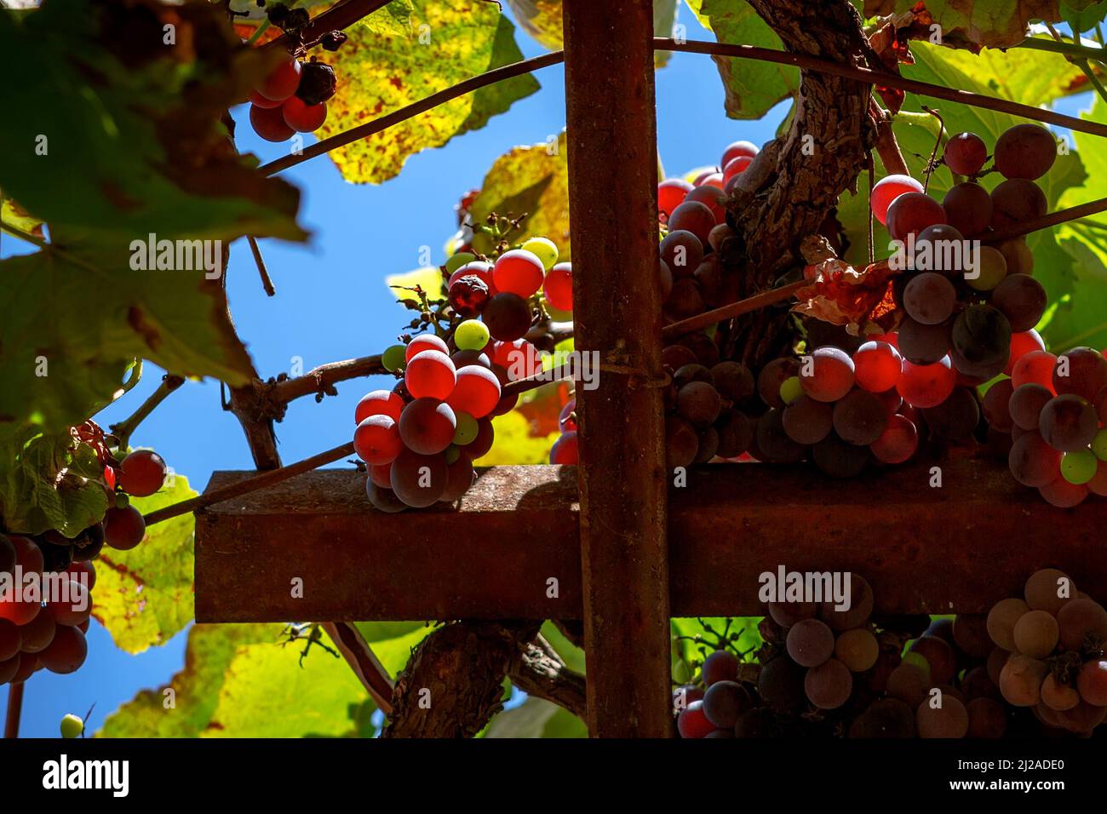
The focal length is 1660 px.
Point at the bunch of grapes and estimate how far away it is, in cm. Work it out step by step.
Pixel: (460, 379)
Endpoints: (380, 507), (546, 239)
Apparent size = √((546 - 380)² + (507 - 239)²) = 315 px
Real size ≈ 11.1 cm
Distance from the camera = focal length × real size / apparent size = 1660 × 11.1 / 315 = 58.5 cm
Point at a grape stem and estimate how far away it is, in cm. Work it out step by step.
Pixel: (249, 485)
Endpoints: (145, 520), (351, 448)
Apparent size = √((351 - 145)² + (520 - 448)²) = 218 px
Real size ≈ 7.8 cm
Distance from the camera = focal length × real size / apparent size = 1660 × 7.8 / 218 = 59.4 cm
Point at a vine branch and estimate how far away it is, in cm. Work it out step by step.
Pixel: (145, 409)
Endpoints: (117, 438), (178, 375)
Apparent size = √((178 - 117)² + (438 - 375)²) = 88 px
Real size ≈ 3.2 cm
Distance from the camera = focal length × real size / apparent size = 1660 × 3.2 / 88 = 60.4 cm
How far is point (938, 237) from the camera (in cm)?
55.3
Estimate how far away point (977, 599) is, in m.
0.588
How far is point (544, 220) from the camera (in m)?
0.851
